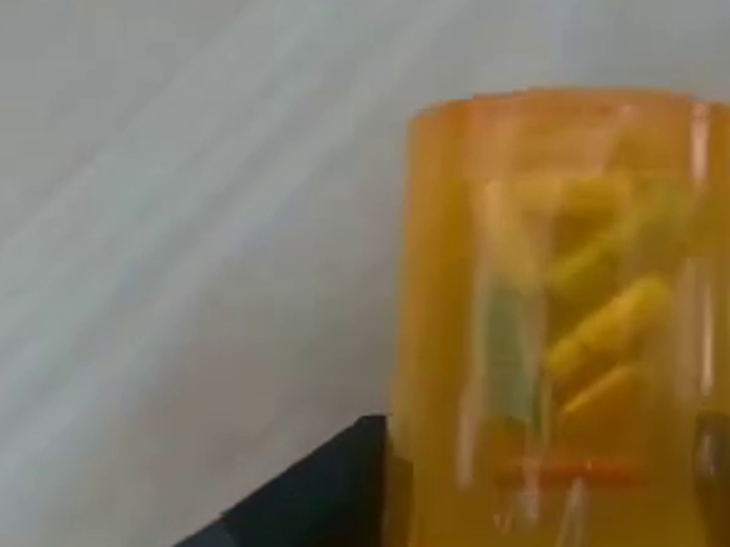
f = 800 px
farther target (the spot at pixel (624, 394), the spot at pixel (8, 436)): The spot at pixel (8, 436).
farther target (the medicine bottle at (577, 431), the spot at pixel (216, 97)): The spot at pixel (216, 97).
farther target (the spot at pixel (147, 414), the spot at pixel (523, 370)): The spot at pixel (147, 414).
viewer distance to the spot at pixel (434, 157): 3.6 inches.
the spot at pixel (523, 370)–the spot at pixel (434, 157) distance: 1.1 inches.
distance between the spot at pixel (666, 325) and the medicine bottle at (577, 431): 0.6 inches.
